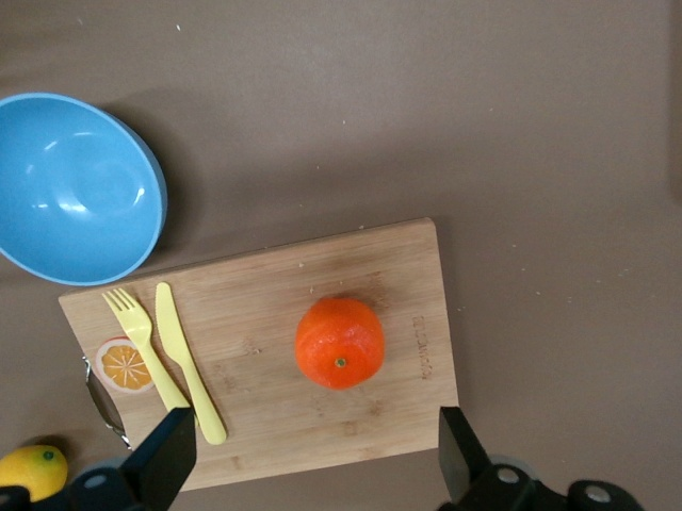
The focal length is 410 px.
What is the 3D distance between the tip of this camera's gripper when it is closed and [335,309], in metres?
0.163

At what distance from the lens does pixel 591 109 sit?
325 mm

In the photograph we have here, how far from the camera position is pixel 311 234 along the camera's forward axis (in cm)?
35.4

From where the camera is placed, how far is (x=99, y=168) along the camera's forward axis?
1.040 feet

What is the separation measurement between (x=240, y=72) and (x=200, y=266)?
158 mm

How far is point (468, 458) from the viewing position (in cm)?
11.5

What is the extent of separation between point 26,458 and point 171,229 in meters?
0.268

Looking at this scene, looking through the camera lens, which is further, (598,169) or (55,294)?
(55,294)

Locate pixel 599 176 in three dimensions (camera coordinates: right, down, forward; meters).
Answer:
(0.214, -0.070, 0.343)

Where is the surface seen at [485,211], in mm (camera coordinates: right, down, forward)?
(120, -42, 351)

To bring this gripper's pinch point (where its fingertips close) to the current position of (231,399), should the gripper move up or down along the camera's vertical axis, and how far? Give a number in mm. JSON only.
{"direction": "down", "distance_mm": 71}

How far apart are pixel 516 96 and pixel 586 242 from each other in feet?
0.472

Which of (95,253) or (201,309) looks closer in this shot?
(95,253)

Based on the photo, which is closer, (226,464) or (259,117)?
(259,117)

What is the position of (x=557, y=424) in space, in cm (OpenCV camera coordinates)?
(22.3, 17.2, 42.8)

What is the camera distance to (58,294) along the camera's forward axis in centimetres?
36.6

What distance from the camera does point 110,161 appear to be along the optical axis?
0.314 m

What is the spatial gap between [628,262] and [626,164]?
0.294 ft

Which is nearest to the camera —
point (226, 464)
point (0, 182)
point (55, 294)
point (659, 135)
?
point (0, 182)

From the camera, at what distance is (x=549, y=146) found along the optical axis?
1.096 feet

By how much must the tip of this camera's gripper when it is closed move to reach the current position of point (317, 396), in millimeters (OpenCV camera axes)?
(-16, 68, 228)

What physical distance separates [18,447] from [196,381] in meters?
0.217

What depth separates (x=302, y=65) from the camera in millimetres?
309

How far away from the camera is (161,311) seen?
1.167ft

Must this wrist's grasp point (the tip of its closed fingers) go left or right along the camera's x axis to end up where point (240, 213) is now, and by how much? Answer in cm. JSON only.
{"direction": "left", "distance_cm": 7.7}

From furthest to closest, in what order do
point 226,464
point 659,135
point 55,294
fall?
point 226,464
point 55,294
point 659,135

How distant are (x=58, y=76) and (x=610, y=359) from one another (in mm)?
540
